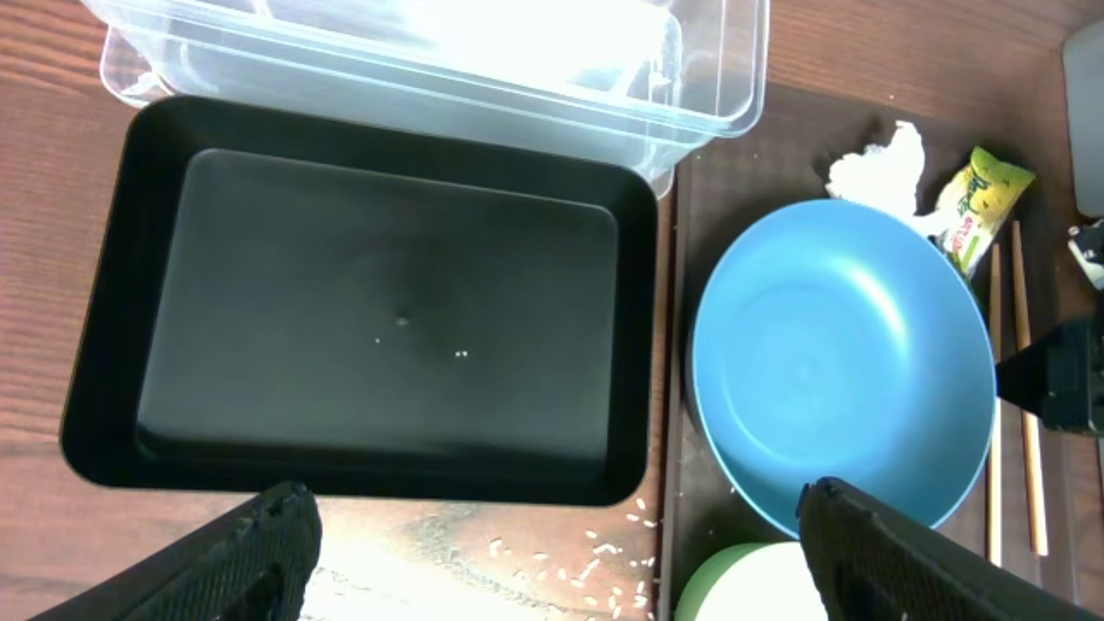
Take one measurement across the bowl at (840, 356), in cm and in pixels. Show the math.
True size ~ 18.8 cm
Opposite edges: (690, 375), (990, 356)
Apparent size = sqrt((990 - 690)**2 + (375 - 356)**2) = 301 px
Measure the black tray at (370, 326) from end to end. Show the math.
True size ~ 27.2 cm
Opposite edges: (96, 289), (651, 313)
Apparent size = sqrt((651 - 96)**2 + (313 - 289)**2) = 556 px
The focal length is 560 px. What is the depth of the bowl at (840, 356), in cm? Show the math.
Depth = focal length * true size / apparent size = 560 * 18.8 / 301 = 35.0 cm
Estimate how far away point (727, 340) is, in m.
0.350
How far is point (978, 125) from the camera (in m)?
0.435
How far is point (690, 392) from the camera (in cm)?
30.2
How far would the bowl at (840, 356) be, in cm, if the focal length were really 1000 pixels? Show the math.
Depth = focal length * true size / apparent size = 1000 * 18.8 / 301 = 62.5 cm
